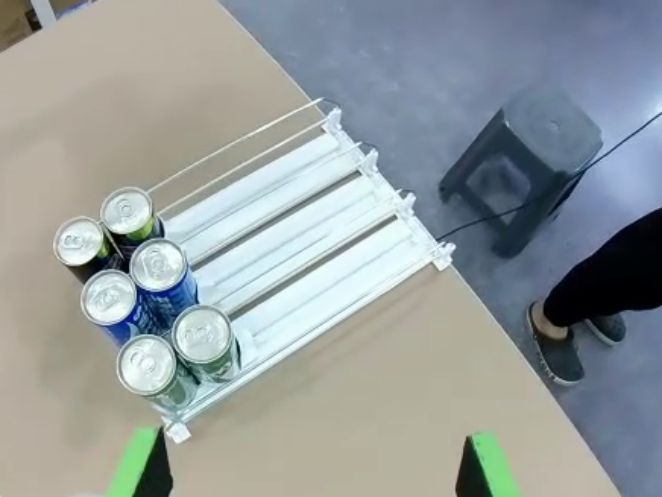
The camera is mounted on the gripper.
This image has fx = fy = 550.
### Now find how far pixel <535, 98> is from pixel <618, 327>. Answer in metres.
Approximately 0.76 metres.

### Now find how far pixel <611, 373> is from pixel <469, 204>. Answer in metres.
Approximately 0.72 metres.

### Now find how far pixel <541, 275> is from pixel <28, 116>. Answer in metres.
Approximately 1.52 metres.

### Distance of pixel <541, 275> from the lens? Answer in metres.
Looks like 1.69 metres.

